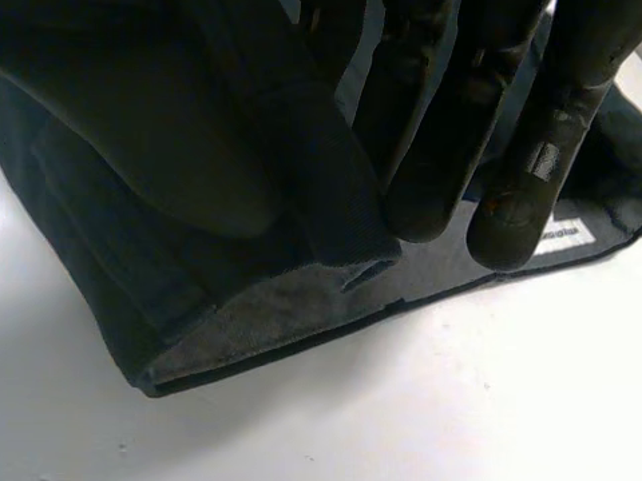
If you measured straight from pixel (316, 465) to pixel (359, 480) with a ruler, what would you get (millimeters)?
Approximately 16 millimeters.
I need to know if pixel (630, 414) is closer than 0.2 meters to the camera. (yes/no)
No.
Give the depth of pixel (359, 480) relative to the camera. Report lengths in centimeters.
Approximately 16.7 centimeters.
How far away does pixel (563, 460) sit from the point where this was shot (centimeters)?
Approximately 21.7 centimeters.
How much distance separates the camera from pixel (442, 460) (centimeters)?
Approximately 18.7 centimeters.
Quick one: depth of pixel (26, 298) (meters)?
Approximately 0.148 meters.
